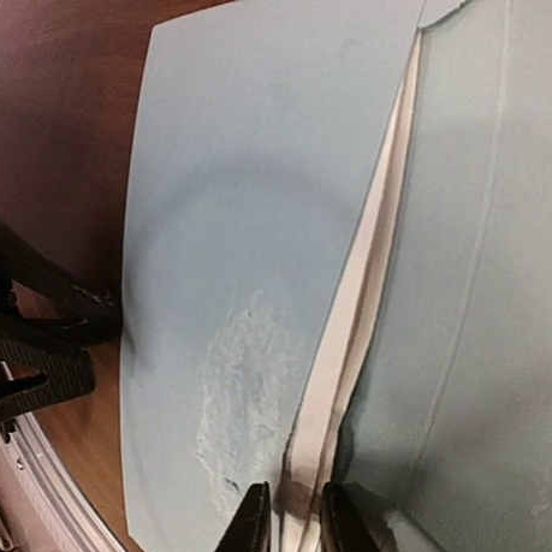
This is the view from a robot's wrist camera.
Q1. up or down in the picture so the gripper points at the white letter at pixel <367, 301>
A1. up

Q2. Should you shift left or right to be lined up with the white letter at pixel <367, 301>?
A2. right

Q3. What's the distance to the white letter at pixel <367, 301> from the camera position? I need it in cm. No need to be exact.
A3. approximately 8cm

